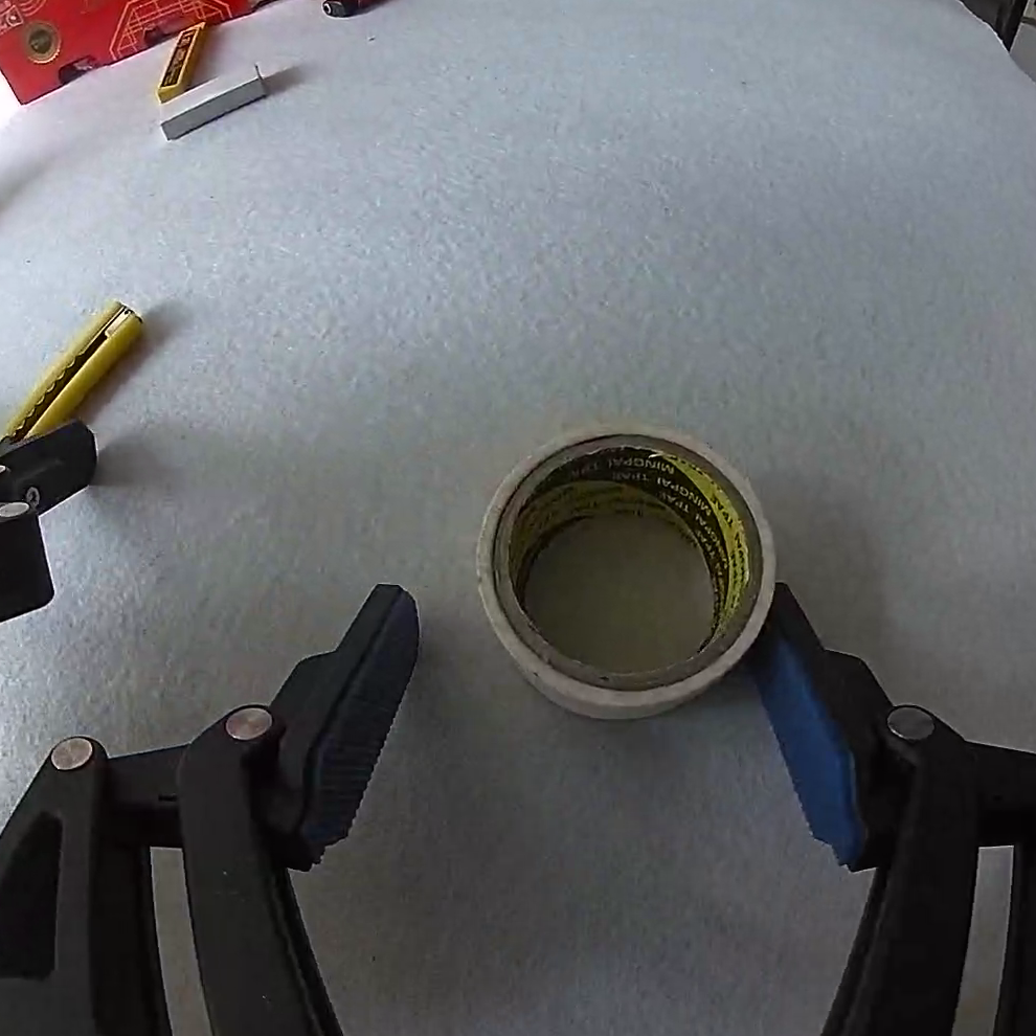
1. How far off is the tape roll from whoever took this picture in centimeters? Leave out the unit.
11.8
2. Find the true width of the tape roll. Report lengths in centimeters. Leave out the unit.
4.6
